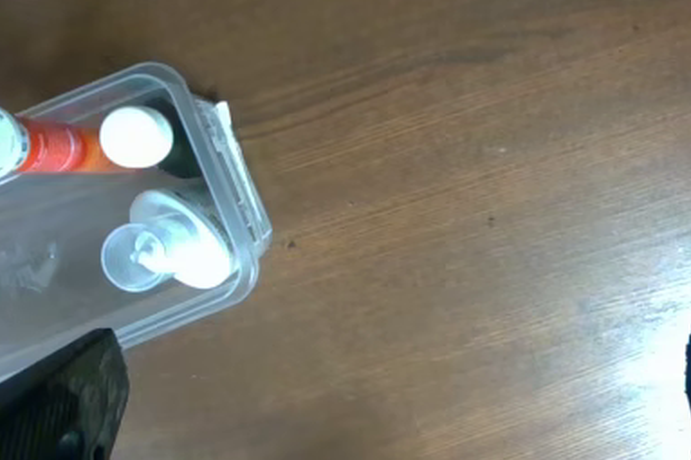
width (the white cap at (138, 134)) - 34 millimetres
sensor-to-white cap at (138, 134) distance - 281 millimetres
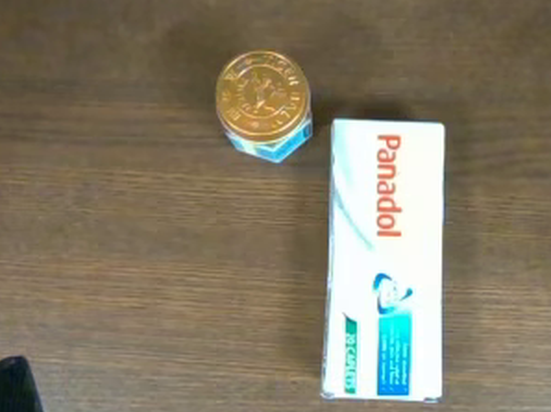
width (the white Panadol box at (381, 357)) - 48 millimetres
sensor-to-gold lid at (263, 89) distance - 251 millimetres
